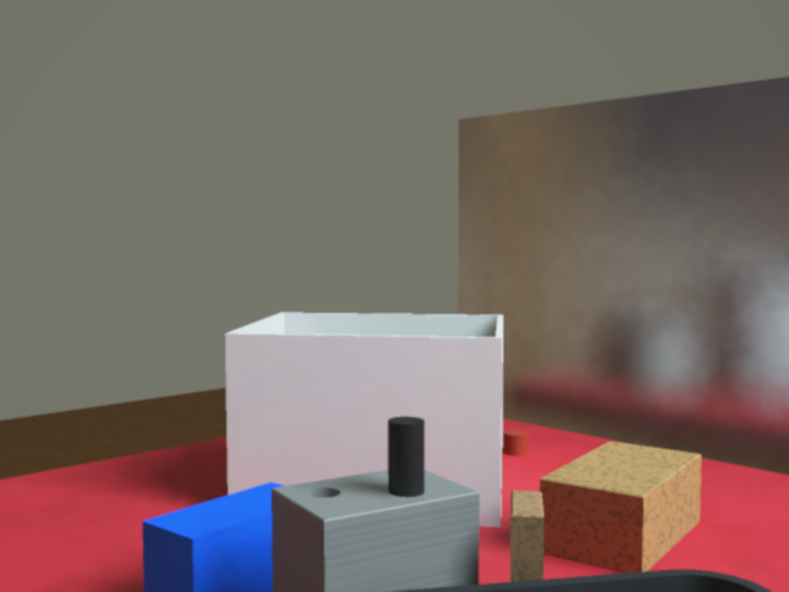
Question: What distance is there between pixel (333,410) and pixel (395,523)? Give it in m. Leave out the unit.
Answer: 0.21

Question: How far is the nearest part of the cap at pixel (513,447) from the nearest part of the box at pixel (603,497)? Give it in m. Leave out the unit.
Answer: 0.13

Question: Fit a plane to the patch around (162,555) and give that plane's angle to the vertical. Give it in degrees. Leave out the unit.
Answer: 0

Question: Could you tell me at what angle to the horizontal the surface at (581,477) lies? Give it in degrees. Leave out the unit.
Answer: 1

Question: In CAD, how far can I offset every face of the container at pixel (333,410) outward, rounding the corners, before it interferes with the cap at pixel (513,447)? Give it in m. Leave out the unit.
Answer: 0.03

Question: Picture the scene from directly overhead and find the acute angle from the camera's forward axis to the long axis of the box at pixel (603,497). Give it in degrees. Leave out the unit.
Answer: 34

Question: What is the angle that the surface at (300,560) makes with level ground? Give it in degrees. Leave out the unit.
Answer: 90

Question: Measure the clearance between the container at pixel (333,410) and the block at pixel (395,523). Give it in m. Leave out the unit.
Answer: 0.14

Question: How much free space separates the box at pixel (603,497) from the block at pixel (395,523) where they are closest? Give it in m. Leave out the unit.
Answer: 0.11

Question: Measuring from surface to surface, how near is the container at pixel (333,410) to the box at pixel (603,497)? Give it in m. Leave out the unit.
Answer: 0.04

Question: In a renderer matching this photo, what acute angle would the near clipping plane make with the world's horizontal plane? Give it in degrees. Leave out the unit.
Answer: 86

